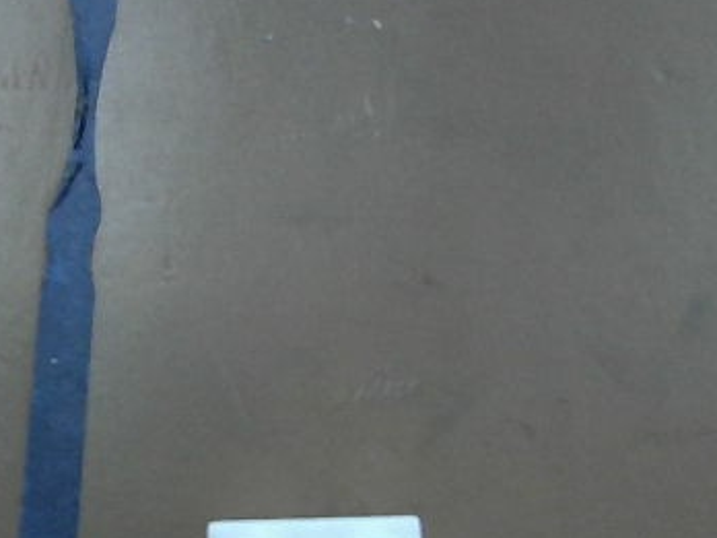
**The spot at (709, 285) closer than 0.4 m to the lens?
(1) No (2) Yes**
2

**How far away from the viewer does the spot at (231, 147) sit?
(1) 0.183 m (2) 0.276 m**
1

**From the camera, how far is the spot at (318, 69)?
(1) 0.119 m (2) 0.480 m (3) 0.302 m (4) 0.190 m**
4

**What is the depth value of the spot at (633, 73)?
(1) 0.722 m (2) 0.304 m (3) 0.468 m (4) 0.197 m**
4

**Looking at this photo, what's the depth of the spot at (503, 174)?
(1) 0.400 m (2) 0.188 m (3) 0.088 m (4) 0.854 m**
2

